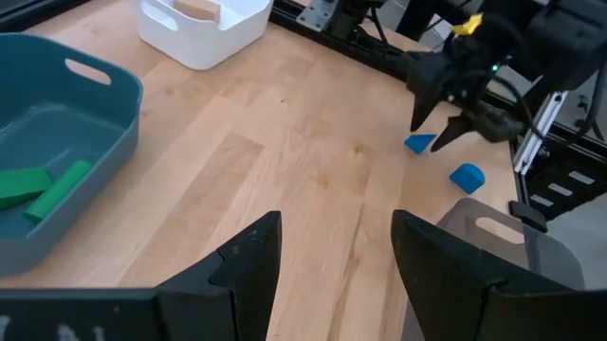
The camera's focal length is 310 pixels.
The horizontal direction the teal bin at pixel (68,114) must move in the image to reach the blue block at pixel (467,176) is right.
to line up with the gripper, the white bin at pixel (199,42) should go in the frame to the right.
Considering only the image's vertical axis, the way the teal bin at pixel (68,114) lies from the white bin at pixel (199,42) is down.
